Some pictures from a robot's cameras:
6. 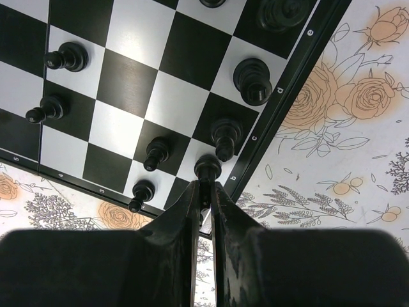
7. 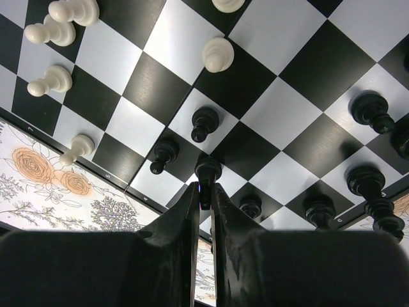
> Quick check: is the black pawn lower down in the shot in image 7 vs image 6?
yes
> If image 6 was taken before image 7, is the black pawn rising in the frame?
no
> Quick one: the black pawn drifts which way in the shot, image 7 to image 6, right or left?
left
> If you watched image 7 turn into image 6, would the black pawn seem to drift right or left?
left
